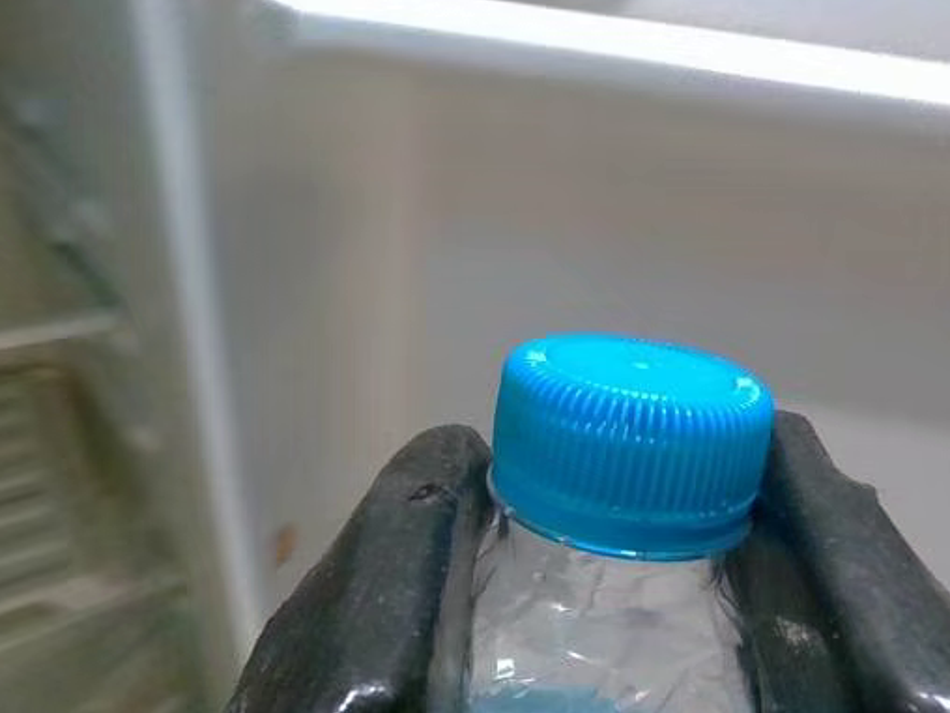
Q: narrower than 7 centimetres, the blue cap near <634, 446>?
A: yes
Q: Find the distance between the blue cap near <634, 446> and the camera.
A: In this image, the depth of the blue cap near <634, 446> is roughly 7.2 centimetres.
